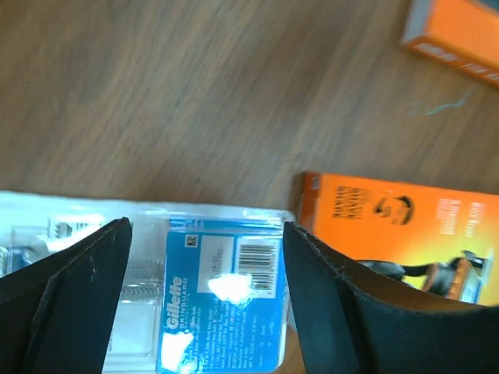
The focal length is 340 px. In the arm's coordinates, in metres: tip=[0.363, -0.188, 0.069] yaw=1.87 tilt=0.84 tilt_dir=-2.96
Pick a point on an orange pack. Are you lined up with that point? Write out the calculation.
Orange pack: at (453, 22)
Spot straight below the gripper: (196, 211)
Gap right in the picture: about 0.160 m
Gap up in the picture: about 0.119 m
Picture right, in the arm's axes = (cos(yaw), sin(yaw)) = (cos(1.87), sin(1.87)) = (-0.295, 0.956)
Picture up, in the arm's axes = (-sin(yaw), cos(yaw)) = (-0.956, -0.295)
Move = gap right * picture right + gap up * picture up = 0.160 * (-0.295, 0.956) + 0.119 * (-0.956, -0.295) = (-0.161, 0.118) m
New position = tip + move = (0.363, -0.188) + (-0.161, 0.118) = (0.202, -0.070) m
Length of the move = sqrt((-0.161)^2 + 0.118^2) = 0.200 m
Lined up (within 0.02 m)? 0.200 >= 0.02, so no
